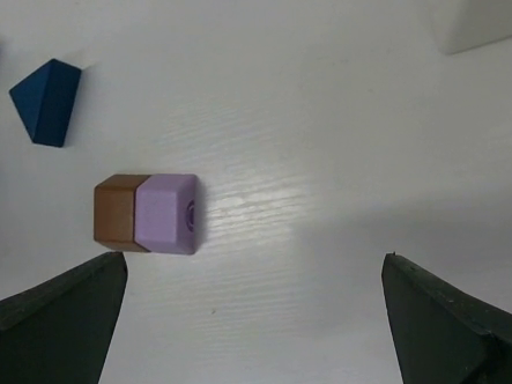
[request] Could you tell me the width of the lavender block at (164,198)? Use a full sentence.
[reply] To grasp the lavender block at (164,198), the gripper must open about 0.035 meters.
[request] i need the depth for the brown block at (116,192)
Use a full sentence.
[reply] From the viewpoint of this photo, the brown block at (116,192) is 0.283 meters away.
[request] What's the camera's distance to the lavender block at (164,198)? Use a full sentence.
[reply] Along the camera's viewing axis, the lavender block at (164,198) is 0.275 meters out.
[request] Length of the lavender block at (164,198) (longest side)? Use a full sentence.
[reply] The object referred to as the lavender block at (164,198) is roughly 0.049 meters long.
[request] How much is the distance from the brown block at (116,192) to the lavender block at (164,198)? Use a full sentence.
[reply] The segment joining the brown block at (116,192) and the lavender block at (164,198) has a length of 0.034 meters.
